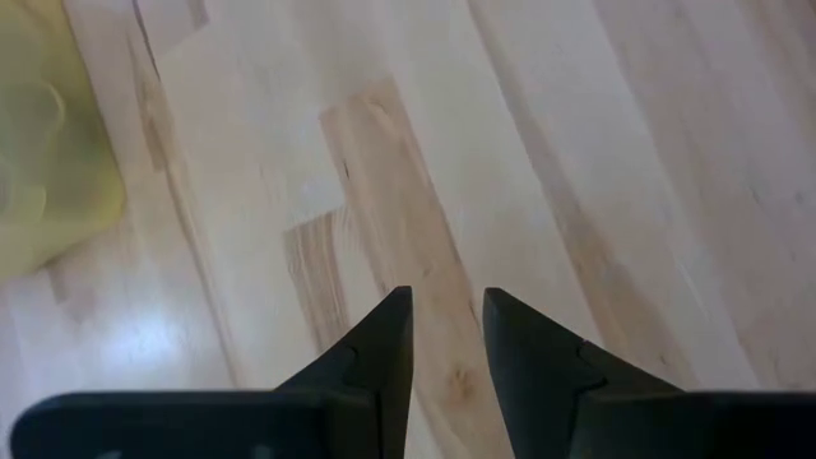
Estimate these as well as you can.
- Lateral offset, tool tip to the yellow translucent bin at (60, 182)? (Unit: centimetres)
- Left 19.3 cm
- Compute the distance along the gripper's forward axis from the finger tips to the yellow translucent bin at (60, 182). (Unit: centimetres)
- 11.1 cm
